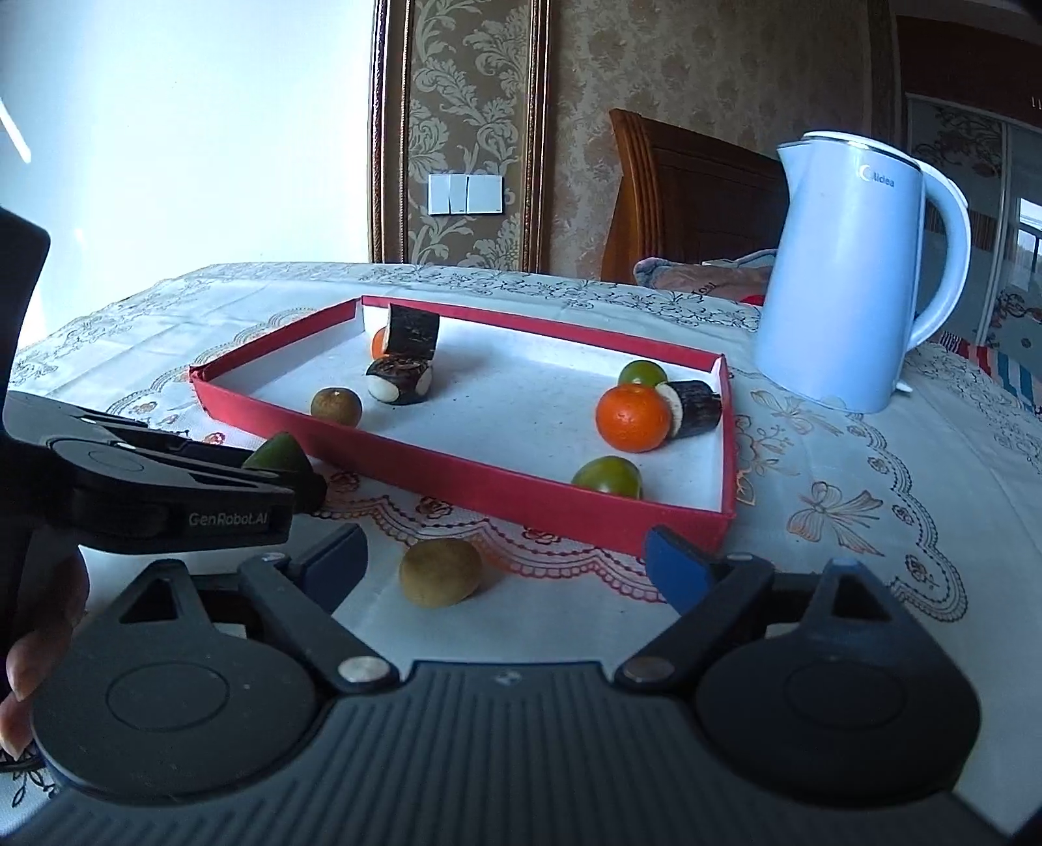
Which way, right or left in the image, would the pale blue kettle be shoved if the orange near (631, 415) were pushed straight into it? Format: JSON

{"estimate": "right"}

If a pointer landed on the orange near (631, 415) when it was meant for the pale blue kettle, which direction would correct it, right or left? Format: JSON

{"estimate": "right"}

